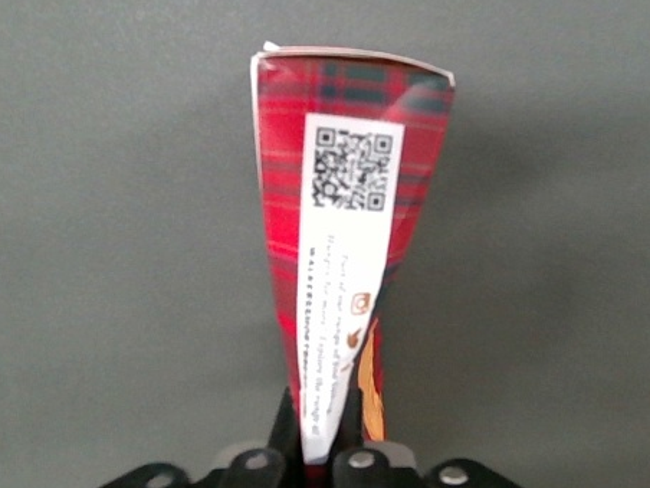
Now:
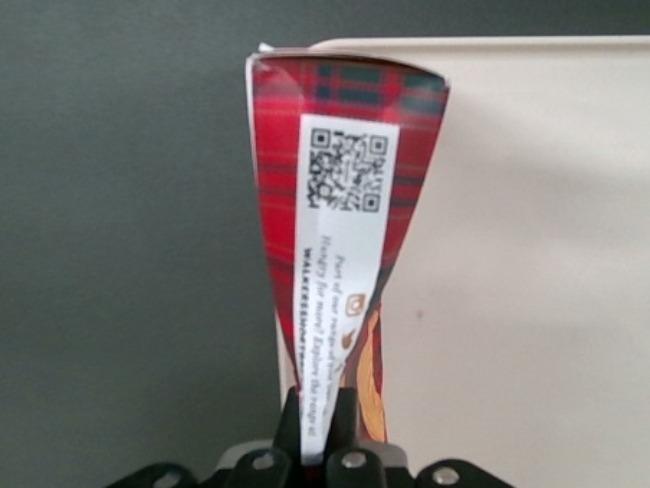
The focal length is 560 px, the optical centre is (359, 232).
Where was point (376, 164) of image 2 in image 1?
moved
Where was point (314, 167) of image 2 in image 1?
moved
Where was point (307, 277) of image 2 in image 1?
moved
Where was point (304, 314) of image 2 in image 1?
moved
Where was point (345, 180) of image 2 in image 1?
moved
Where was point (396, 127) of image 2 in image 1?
moved
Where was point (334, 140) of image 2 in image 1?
moved
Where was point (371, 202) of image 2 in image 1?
moved
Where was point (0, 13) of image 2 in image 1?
out of view
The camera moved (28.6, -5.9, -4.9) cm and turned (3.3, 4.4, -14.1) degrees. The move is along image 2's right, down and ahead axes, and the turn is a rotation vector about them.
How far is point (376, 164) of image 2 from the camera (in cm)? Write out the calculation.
Match in image 1: it moved, so can't triangulate
Estimated depth ≈ 10.9 cm
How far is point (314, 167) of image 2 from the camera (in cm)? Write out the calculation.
Match in image 1: it moved, so can't triangulate
Estimated depth ≈ 10.8 cm
